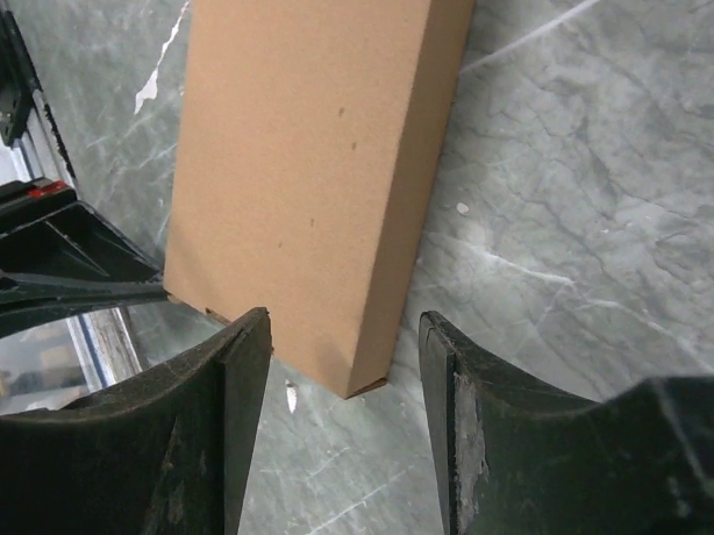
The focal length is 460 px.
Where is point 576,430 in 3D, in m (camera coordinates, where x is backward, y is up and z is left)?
(-0.044, -0.016, -0.021)

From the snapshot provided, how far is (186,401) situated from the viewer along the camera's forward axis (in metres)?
0.081

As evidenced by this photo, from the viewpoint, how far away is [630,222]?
0.451ft

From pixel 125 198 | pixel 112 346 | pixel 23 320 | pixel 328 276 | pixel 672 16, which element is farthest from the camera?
pixel 112 346

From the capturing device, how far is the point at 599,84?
14.0 centimetres

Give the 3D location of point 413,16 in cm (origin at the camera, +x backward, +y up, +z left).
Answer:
(-14.2, 7.9, -1.8)

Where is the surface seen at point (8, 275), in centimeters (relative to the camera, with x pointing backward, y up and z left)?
(-22.7, -0.4, 17.3)

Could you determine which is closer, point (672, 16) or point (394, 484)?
point (672, 16)

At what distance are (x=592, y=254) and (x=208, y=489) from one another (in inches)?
5.01

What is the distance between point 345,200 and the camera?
0.543 ft

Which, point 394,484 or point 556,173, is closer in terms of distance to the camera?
point 556,173

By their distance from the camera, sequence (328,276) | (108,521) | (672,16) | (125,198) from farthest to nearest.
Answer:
(125,198) > (328,276) > (672,16) > (108,521)

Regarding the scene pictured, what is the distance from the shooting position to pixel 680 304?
131 mm

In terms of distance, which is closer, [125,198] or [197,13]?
[197,13]

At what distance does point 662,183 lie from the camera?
0.432ft

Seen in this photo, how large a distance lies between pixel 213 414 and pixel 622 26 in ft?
0.513

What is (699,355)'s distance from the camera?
12.9 cm

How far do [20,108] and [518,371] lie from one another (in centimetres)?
51.9

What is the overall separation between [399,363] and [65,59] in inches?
15.35

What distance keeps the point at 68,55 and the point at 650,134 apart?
0.433 meters

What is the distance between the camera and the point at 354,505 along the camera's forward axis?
0.214 m

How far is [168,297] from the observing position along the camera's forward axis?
0.849ft

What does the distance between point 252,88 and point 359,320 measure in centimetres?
10.6
